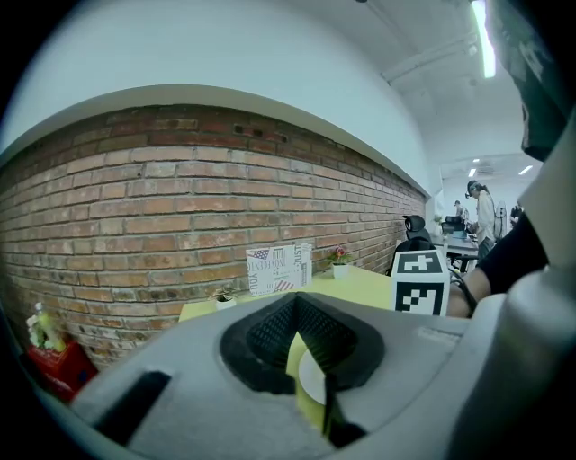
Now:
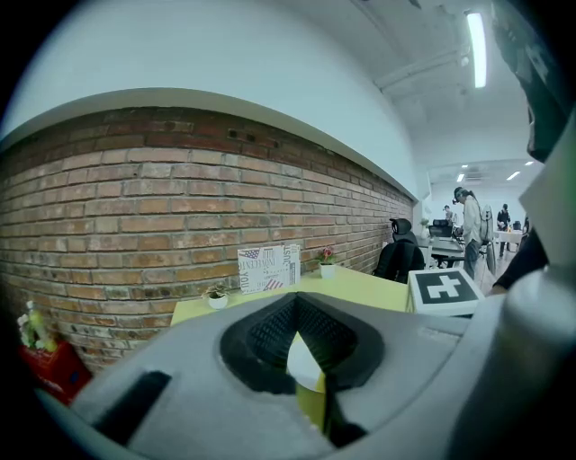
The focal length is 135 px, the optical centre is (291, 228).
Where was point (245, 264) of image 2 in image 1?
[254, 265]
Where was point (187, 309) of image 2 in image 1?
[192, 311]
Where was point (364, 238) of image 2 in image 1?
[378, 236]
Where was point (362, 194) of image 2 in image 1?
[374, 190]
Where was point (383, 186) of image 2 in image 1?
[396, 181]
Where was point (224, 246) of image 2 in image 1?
[232, 246]
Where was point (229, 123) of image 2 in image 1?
[235, 118]
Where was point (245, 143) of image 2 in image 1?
[251, 138]
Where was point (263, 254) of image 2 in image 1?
[272, 254]
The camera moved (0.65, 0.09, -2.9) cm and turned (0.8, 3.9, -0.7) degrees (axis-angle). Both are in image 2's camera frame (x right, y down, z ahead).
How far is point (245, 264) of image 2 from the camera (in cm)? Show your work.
Match in image 1: (254, 265)
Lens distortion: small
Without the rotation = (254, 265) rotated by (-0.8, -3.9, 0.7) degrees = (243, 267)
Shift in y = 267 - 264 = 3 px, too small to triangulate
Estimated depth: about 46.7 cm
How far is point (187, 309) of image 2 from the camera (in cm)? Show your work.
Match in image 1: (192, 311)
Lens distortion: too large to triangulate
Estimated depth: about 33.2 cm
